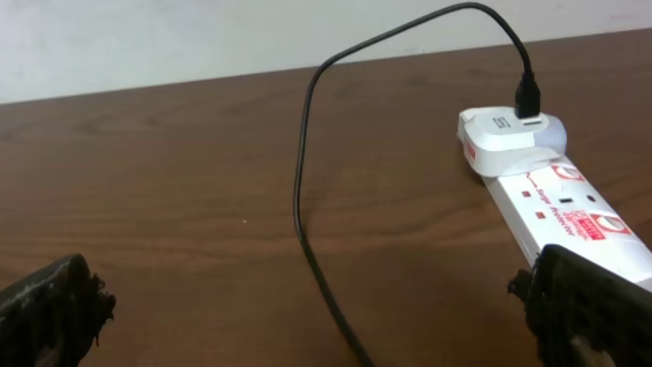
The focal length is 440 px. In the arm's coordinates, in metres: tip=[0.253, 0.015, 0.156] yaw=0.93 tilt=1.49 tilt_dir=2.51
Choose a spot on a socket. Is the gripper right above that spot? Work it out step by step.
Socket: at (564, 209)
Going straight down, the gripper lands: below the image
Offset right in the image ≈ 0.156 m
Offset up in the image ≈ 0.167 m
Image right, in the arm's axes = (cos(yaw), sin(yaw)) = (cos(0.93), sin(0.93)) = (0.598, 0.802)
Image up, in the arm's axes = (-sin(yaw), cos(yaw)) = (-0.802, 0.598)
Move = offset right · image right + offset up · image up = 0.156 · (0.598, 0.802) + 0.167 · (-0.802, 0.598) = (-0.041, 0.225) m
New position = tip + move = (0.253, 0.015) + (-0.041, 0.225) = (0.212, 0.240) m
Length of the move = √((-0.041)² + 0.225²) = 0.229 m
Lined up (within 0.02 m)? 0.229 ≥ 0.02, so no
